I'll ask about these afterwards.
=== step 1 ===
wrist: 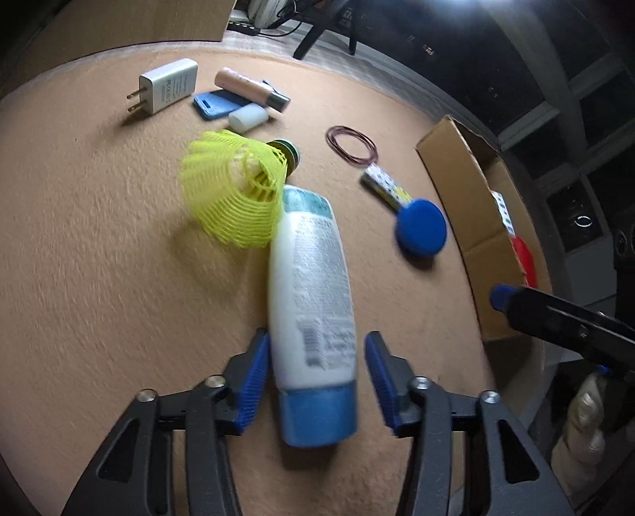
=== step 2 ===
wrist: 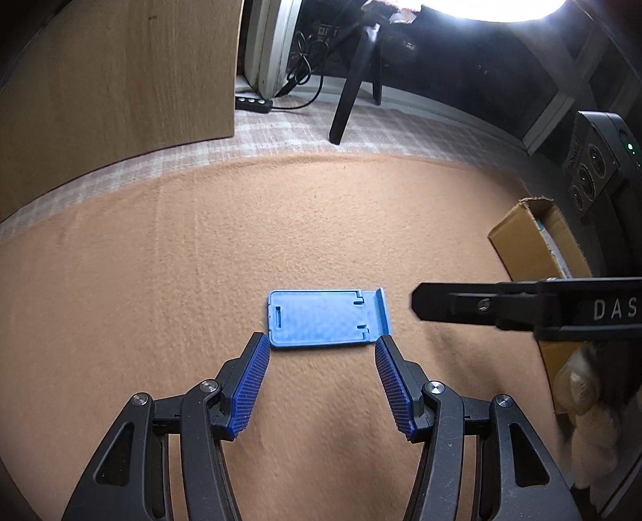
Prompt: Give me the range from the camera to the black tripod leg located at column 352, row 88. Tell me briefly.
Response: Estimated at 23.2 centimeters.

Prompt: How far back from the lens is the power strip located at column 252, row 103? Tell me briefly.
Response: About 26.3 centimeters.

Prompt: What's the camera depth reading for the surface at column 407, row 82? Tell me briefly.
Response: Roughly 36.9 centimeters.

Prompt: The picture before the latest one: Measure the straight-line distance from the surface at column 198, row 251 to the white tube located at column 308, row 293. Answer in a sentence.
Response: The distance is about 6.7 centimeters.

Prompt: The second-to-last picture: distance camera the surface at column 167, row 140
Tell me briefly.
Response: Depth: 13.6 centimeters.

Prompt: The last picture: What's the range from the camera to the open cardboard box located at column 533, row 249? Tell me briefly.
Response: Maybe 19.2 centimeters.

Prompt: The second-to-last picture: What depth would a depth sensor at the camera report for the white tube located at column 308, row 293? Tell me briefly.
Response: About 11.3 centimeters from the camera.

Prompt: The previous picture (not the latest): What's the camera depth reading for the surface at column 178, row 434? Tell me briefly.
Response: Looks like 8.7 centimeters.

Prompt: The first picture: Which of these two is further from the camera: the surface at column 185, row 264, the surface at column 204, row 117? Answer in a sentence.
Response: It would be the surface at column 204, row 117.

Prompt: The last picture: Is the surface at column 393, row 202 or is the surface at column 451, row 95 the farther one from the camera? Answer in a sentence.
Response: It's the surface at column 451, row 95.

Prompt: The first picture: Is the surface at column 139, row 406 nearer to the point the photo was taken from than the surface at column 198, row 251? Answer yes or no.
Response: yes

